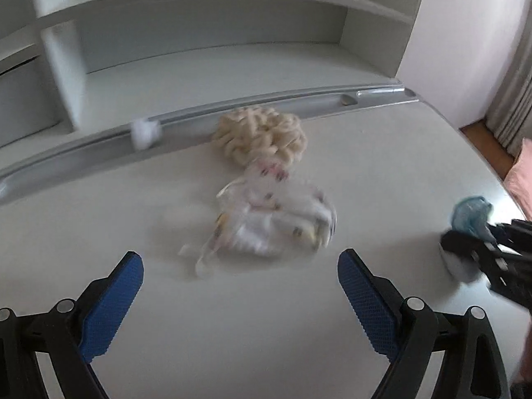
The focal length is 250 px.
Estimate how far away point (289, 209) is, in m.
0.156
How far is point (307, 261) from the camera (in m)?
0.153
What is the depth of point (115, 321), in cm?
7.5
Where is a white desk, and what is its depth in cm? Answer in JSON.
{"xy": [237, 348], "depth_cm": 11.7}
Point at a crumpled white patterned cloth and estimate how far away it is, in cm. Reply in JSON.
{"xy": [274, 218], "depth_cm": 14.8}
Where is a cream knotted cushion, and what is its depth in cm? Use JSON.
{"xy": [264, 136], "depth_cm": 17.0}
